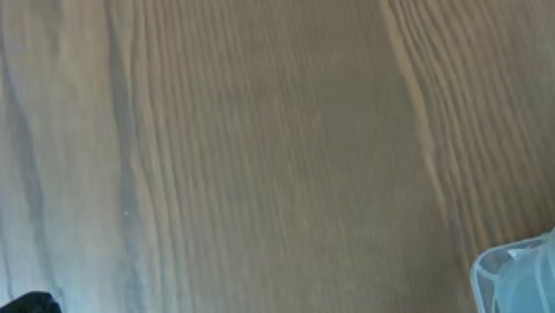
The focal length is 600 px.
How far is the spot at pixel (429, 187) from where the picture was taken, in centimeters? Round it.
39 cm
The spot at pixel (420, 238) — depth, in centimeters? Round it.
38 cm
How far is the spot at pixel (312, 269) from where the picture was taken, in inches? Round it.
14 in
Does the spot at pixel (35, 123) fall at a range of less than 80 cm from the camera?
yes
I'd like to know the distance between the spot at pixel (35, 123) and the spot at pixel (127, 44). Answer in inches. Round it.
3 in
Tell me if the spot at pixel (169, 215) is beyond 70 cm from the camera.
no
